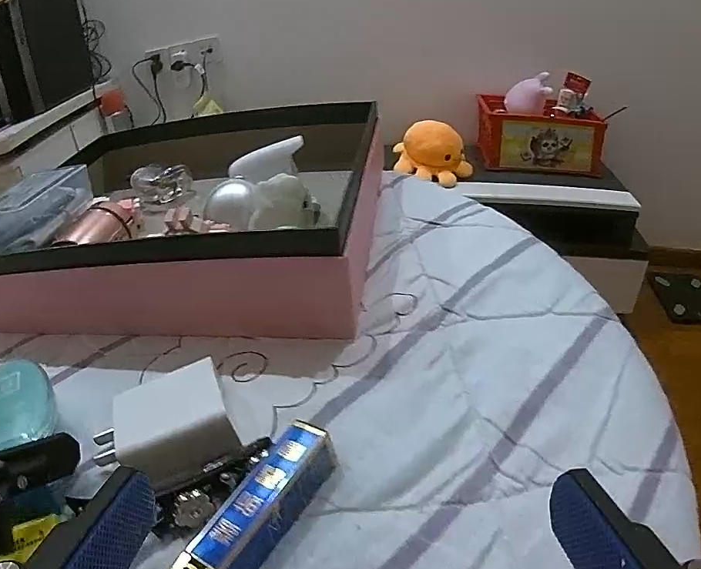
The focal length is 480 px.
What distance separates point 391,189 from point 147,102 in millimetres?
1274

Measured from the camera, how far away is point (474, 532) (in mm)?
139

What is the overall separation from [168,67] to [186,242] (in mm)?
1316

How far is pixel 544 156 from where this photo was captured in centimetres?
113.3

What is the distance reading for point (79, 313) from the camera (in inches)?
9.54

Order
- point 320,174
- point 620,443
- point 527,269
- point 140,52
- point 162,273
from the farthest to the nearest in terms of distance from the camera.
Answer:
point 140,52 > point 320,174 > point 527,269 > point 162,273 > point 620,443

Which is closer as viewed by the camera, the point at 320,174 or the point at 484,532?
the point at 484,532

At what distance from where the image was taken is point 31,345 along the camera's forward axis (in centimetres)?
24.6

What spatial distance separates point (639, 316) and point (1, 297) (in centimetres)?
150.1

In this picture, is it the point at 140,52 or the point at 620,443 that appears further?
the point at 140,52

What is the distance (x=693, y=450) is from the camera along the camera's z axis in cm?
85.1

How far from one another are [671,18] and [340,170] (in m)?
1.352

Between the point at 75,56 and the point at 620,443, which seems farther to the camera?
the point at 75,56

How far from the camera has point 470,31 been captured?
115.9cm

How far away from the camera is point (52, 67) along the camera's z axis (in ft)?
3.384

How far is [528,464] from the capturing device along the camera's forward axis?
0.159 meters

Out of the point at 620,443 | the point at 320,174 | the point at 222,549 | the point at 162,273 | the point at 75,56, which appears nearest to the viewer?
the point at 222,549

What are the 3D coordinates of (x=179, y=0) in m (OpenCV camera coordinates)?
(-0.489, -0.847, 1.150)

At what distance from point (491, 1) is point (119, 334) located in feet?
4.219

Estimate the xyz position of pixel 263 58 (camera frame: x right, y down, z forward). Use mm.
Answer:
(-248, -658, 1252)

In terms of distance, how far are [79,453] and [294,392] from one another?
0.097 meters

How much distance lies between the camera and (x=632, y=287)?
3.630 feet

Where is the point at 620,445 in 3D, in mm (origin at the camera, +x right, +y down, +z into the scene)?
(108, 61, 160)
